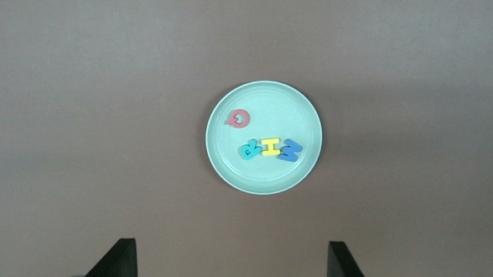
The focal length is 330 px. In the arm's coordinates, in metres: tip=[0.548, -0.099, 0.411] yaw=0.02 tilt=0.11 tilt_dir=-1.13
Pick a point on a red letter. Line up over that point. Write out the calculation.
Red letter: pixel (240, 119)
Where the gripper would land: (237, 126)
Offset right in the picture ≈ 0.005 m
Offset up in the picture ≈ 0.012 m
Picture right, in the arm's axes = (cos(yaw), sin(yaw)) = (cos(0.02), sin(0.02)) = (1.000, 0.020)
Picture up, in the arm's axes = (-sin(yaw), cos(yaw)) = (-0.020, 1.000)
Move = offset right × picture right + offset up × picture up = 0.005 × (1.000, 0.020) + 0.012 × (-0.020, 1.000) = (0.005, 0.012) m
Target = tip + move = (0.548, -0.099) + (0.005, 0.012) = (0.553, -0.087) m
Length of the move = √(0.005² + 0.012²) = 0.013 m
Lined up before the move (within 0.02 m)? 0.013 < 0.02, so yes
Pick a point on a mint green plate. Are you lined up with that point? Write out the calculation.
Mint green plate: pixel (272, 101)
Where the gripper would land: (237, 126)
Offset right in the picture ≈ 0.061 m
Offset up in the picture ≈ 0.042 m
Picture right, in the arm's axes = (cos(yaw), sin(yaw)) = (cos(0.02), sin(0.02)) = (1.000, 0.020)
Picture up, in the arm's axes = (-sin(yaw), cos(yaw)) = (-0.020, 1.000)
Move = offset right × picture right + offset up × picture up = 0.061 × (1.000, 0.020) + 0.042 × (-0.020, 1.000) = (0.060, 0.043) m
Target = tip + move = (0.548, -0.099) + (0.060, 0.043) = (0.608, -0.056) m
Length of the move = √(0.060² + 0.043²) = 0.074 m
Lined up (within 0.02 m)? 0.074 ≥ 0.02, so no
